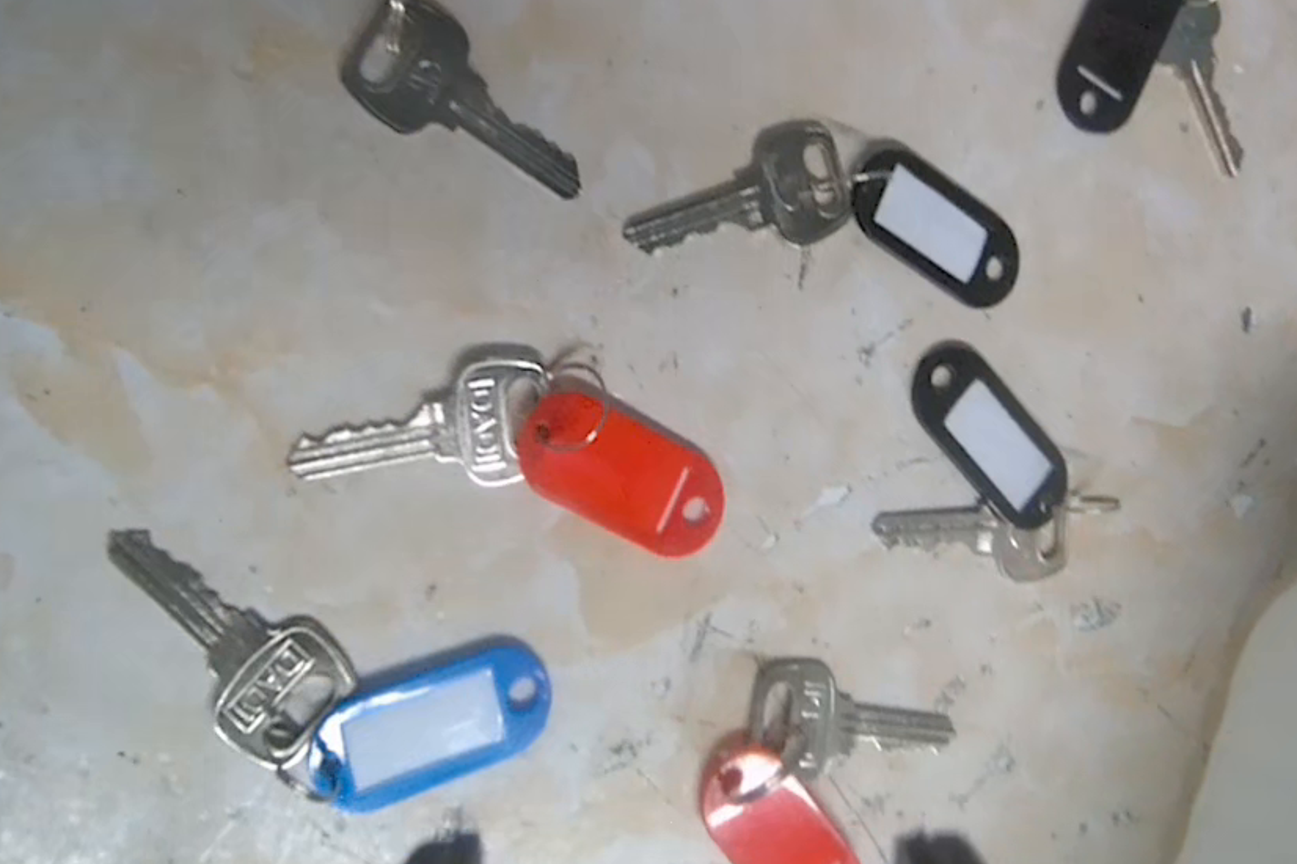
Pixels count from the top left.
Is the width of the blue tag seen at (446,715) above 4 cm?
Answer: no
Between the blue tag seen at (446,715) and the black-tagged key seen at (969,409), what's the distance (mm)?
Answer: 132 mm
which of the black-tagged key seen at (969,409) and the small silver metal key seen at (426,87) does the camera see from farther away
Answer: the black-tagged key
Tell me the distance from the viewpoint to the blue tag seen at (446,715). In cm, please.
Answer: 21.3 cm
